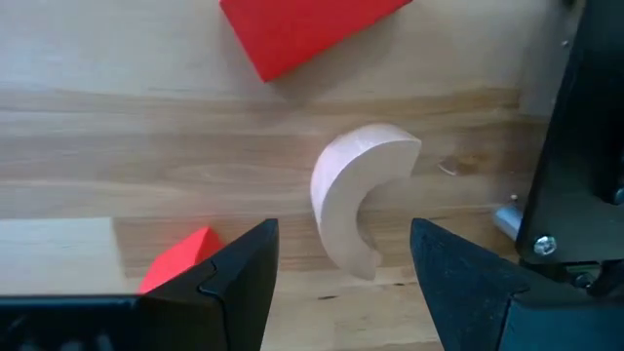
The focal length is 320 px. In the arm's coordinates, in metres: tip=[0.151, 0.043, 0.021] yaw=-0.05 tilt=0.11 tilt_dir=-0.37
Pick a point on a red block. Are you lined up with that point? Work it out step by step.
Red block: pixel (303, 30)
Spot straight below the gripper: (339, 203)
Error right in the picture ≈ -0.013 m
Error up in the picture ≈ 0.063 m
Picture right, in the arm's axes = (cos(yaw), sin(yaw)) = (cos(-0.05), sin(-0.05)) = (0.999, -0.050)
Picture up, in the arm's axes = (-sin(yaw), cos(yaw)) = (0.050, 0.999)
Move = error right × picture right + error up × picture up = -0.013 × (0.999, -0.050) + 0.063 × (0.050, 0.999) = (-0.010, 0.064) m
Goal = tip + move = (0.151, 0.043) + (-0.010, 0.064) = (0.141, 0.107) m
Length of the move = √((-0.010)² + 0.064²) = 0.065 m
Lined up (within 0.02 m)? 0.065 ≥ 0.02, so no
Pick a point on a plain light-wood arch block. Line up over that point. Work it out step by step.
Plain light-wood arch block: pixel (360, 198)
Spot straight below the gripper: (339, 203)
Error right in the picture ≈ 0.009 m
Error up in the picture ≈ 0.000 m
Picture right, in the arm's axes = (cos(yaw), sin(yaw)) = (cos(-0.05), sin(-0.05)) = (0.999, -0.050)
Picture up, in the arm's axes = (-sin(yaw), cos(yaw)) = (0.050, 0.999)
Move = error right × picture right + error up × picture up = 0.009 × (0.999, -0.050) + 0.000 × (0.050, 0.999) = (0.009, 0.000) m
Goal = tip + move = (0.151, 0.043) + (0.009, 0.000) = (0.160, 0.043) m
Length of the move = √(0.009² + 0.000²) = 0.009 m
Lined up before moving (within 0.02 m)? 0.009 < 0.02, so yes
